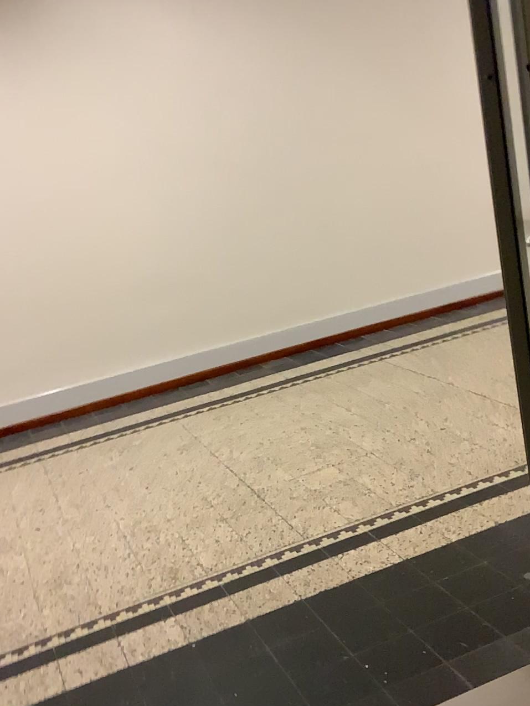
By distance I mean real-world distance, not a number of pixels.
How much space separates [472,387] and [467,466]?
103cm

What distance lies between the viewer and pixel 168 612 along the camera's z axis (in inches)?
122

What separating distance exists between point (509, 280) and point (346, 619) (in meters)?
1.25

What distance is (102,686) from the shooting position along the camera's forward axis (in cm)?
274

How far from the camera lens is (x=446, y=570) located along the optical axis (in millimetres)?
2963

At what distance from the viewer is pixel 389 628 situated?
8.83ft

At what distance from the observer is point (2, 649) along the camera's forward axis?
3.11m

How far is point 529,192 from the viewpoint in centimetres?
204

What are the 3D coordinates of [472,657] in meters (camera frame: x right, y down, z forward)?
(0.58, 0.86, 2.46)

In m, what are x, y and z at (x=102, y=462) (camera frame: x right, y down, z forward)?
(-0.89, 0.60, 4.86)

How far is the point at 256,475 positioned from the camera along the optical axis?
4.18 m

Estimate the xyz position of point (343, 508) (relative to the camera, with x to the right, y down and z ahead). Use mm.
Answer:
(322, 639, 3625)

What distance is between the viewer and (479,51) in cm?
207

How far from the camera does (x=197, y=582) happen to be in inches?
128
